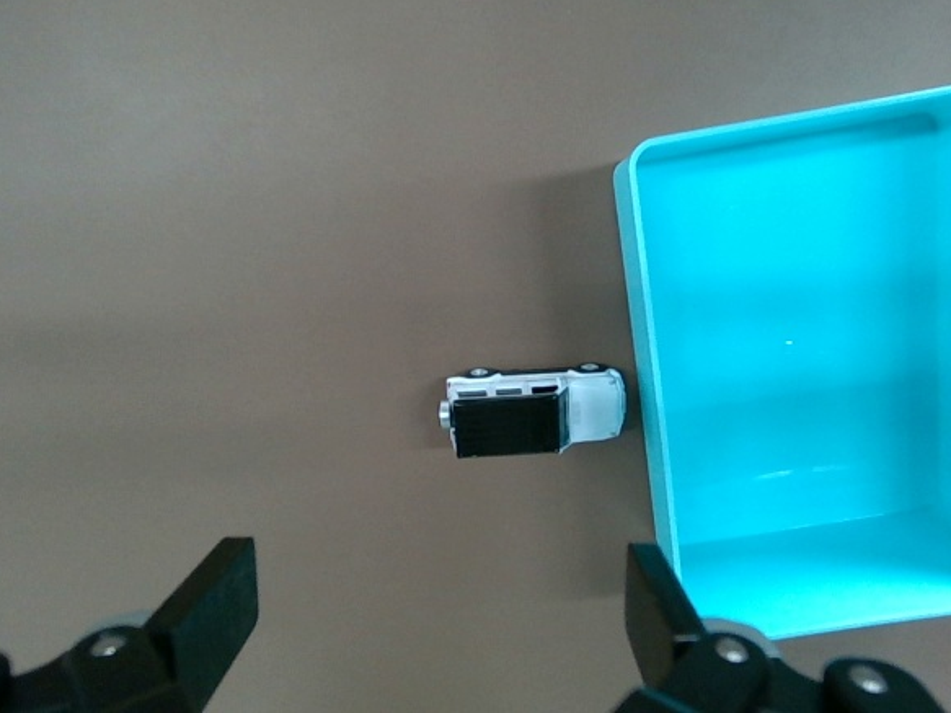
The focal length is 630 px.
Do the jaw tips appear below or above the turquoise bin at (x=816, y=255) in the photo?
In the photo, the jaw tips are below the turquoise bin at (x=816, y=255).
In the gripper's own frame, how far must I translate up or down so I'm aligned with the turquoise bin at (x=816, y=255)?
Move the gripper 7.5 cm up.
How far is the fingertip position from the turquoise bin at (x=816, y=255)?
Estimated at 38.6 cm.
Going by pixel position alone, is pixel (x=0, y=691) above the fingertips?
No.
